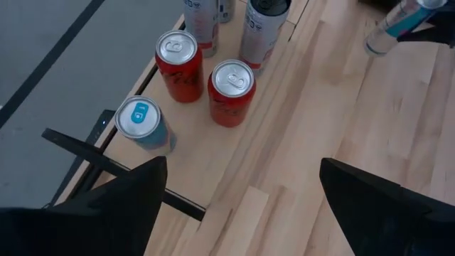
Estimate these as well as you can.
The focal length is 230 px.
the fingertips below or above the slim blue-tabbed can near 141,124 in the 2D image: below
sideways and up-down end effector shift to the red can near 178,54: 78 mm left, 46 mm up
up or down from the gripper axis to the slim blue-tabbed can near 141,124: down
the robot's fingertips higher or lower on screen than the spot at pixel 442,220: higher
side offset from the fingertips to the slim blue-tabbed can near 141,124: 111 mm left
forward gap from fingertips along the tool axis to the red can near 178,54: 221 mm
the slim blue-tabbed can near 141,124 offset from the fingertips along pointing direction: 152 mm
